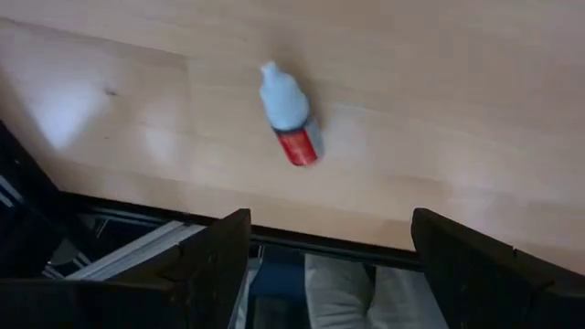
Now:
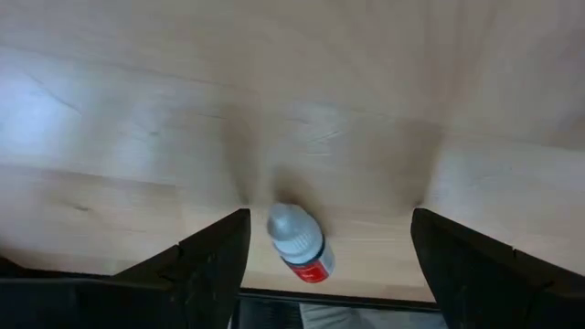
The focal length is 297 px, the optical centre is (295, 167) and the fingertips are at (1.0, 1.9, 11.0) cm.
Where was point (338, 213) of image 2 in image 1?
[331, 91]
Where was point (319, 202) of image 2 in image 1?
[312, 73]
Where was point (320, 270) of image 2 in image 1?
[307, 146]
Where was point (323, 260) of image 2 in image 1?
[310, 134]
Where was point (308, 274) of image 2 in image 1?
[295, 149]
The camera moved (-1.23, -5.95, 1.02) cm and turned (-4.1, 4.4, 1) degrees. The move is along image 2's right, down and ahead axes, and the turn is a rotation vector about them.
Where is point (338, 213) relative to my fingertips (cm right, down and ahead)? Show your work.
In image 1: (331, 91)
Lens distortion: small
Without the rotation = (331, 91) rotated by (4.1, -4.4, -1) degrees = (307, 68)
Shift in y = 68 − 213 = -145 px
Pixels from centre = 68 − 167 = -99 px
Depth = (focal length × move down − pixels from centre × move ahead) / shift = (297 × (-5.95) − (-99) × 1.02) / (-145) = (-1767.15 − (-100.98)) / (-145) = -1666.17 / (-145) = 11.5 cm
Right of the camera = (x − centre x) × depth / focal length = (338 − 295) × 11.5 / 297 = 1.7 cm
Down from the camera = (y − centre y) × depth / focal length = (213 − 167) × 11.5 / 297 = 1.8 cm
Offset = (right, down, depth) − fingertips = (1.7, 1.8, 11.5) − (1.0, 1.9, 11.0) = (0.7, -0.1, 0.5) cm
Would closing now pinch that exact spot? maybe
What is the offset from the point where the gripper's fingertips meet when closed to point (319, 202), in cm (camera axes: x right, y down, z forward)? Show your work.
In image 1: (312, 73)
Lens distortion: small
Without the rotation = (312, 73) rotated by (4.1, -4.4, -1) degrees = (287, 49)
Shift in y = 49 − 202 = -153 px
Pixels from centre = 49 − 167 = -118 px
Depth = (focal length × move down − pixels from centre × move ahead) / shift = (297 × (-5.95) − (-118) × 1.02) / (-153) = (-1767.15 − (-120.36)) / (-153) = -1646.79 / (-153) = 10.8 cm
Right of the camera = (x − centre x) × depth / focal length = (319 − 295) × 10.8 / 297 = 0.9 cm
Down from the camera = (y − centre y) × depth / focal length = (202 − 167) × 10.8 / 297 = 1.3 cm
Offset = (right, down, depth) − fingertips = (0.9, 1.3, 10.8) − (1.0, 1.9, 11.0) = (-0.1, -0.6, -0.2) cm
Would closing now pinch that exact spot? yes
